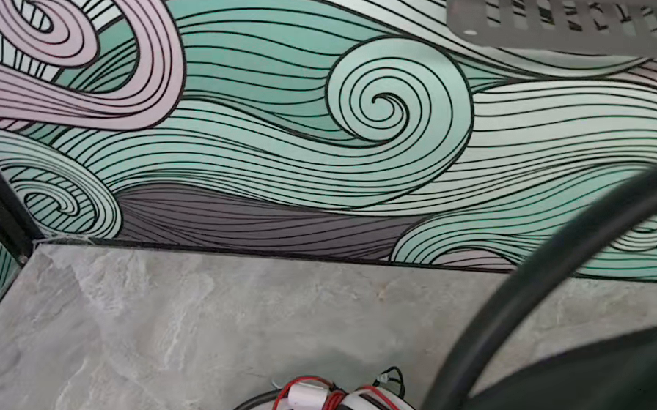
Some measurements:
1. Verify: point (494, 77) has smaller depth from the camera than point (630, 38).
no
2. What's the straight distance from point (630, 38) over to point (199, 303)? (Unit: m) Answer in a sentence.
From point (630, 38) to point (199, 303) it is 0.47 m.
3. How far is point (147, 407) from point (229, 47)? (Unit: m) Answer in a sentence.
The segment joining point (147, 407) and point (229, 47) has a length of 0.32 m.
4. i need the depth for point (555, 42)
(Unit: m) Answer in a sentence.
From the viewpoint of this photo, point (555, 42) is 0.24 m away.
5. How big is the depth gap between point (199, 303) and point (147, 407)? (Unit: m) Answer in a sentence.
The depth gap between point (147, 407) and the farther point (199, 303) is 0.07 m.
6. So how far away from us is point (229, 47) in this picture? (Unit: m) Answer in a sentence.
The distance between the lens and point (229, 47) is 0.46 m.
